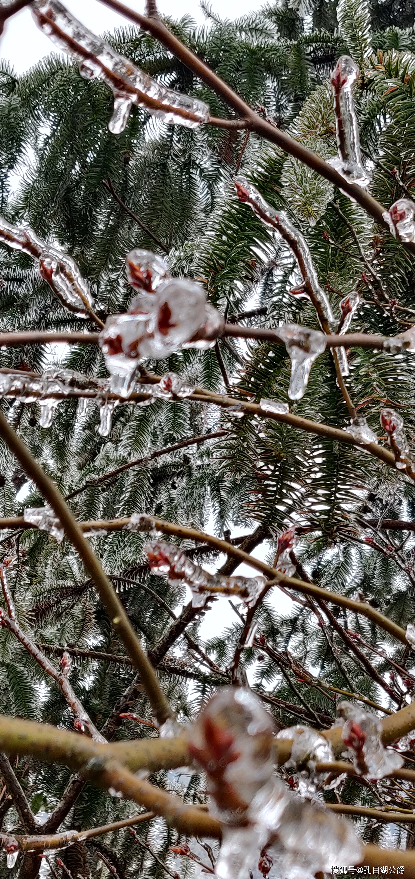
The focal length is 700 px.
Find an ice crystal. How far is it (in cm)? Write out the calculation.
Pixel: (347, 123)
Endpoints: (341, 55), (352, 182)
Size in the image = √((352 - 341)² + (182 - 55)²) = 127 px
True size ≈ 4.9 cm
Distance = focal length × true size / size in the image = 700 × 4.9 / 127 = 27.0 cm
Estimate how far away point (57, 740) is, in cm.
17.0
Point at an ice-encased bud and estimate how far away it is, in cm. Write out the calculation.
Pixel: (234, 750)
Endpoints: (234, 688), (234, 824)
Size in the image = 824 - 688 = 136 px
True size ≈ 2.9 cm
Distance = focal length × true size / size in the image = 700 × 2.9 / 136 = 14.9 cm
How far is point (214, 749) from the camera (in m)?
0.146
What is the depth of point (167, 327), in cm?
21.8
